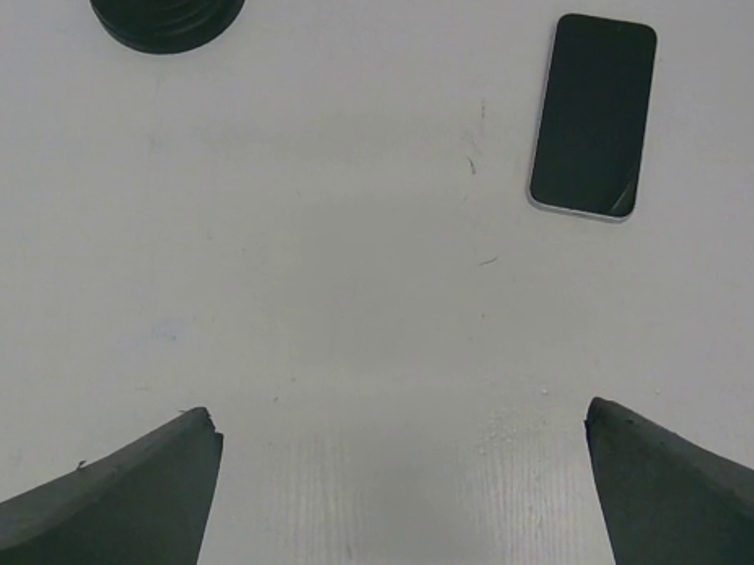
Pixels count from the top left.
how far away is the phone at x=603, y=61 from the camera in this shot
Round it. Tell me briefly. The phone at x=603, y=61 appears at a camera distance of 43 cm.
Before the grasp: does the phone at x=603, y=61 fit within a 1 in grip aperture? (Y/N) N
